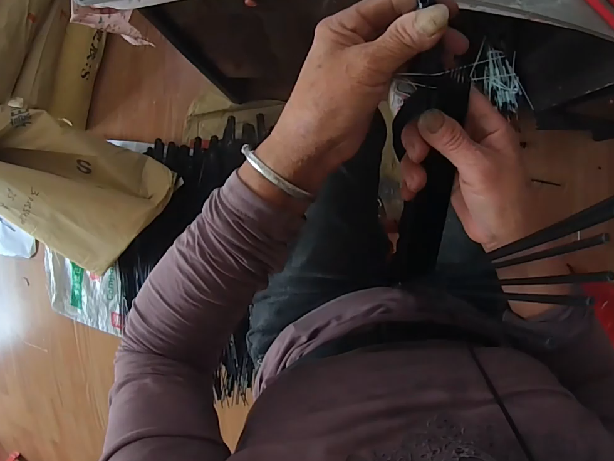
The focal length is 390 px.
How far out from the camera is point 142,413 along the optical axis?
20.8 cm

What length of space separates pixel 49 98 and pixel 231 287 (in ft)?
3.660

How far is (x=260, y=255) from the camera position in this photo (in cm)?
25.2

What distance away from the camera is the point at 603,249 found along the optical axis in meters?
1.062

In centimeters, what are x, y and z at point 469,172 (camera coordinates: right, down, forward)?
(10.5, -3.7, 23.2)

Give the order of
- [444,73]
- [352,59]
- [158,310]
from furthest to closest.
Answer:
[158,310] → [444,73] → [352,59]

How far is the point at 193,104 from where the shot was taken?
108.3 cm

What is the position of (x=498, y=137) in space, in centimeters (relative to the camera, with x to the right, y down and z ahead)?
(13.0, -6.3, 23.4)

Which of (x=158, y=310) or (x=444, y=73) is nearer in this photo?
(x=444, y=73)

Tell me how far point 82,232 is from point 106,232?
0.069 metres

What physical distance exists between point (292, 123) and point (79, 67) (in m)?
1.188

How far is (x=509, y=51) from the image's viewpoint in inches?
39.06

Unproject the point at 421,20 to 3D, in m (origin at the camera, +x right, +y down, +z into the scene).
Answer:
(0.063, -0.119, 0.188)

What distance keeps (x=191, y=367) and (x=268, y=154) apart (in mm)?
169

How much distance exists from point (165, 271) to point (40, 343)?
4.963 ft

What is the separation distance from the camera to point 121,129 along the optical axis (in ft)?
3.754

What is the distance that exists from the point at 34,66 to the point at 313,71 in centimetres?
109.3

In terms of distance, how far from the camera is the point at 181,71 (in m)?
1.112

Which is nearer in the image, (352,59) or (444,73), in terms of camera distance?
(352,59)

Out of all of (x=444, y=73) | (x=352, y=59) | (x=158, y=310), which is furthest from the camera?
(x=158, y=310)

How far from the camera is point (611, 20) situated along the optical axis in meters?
0.264

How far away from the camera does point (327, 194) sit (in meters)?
0.458
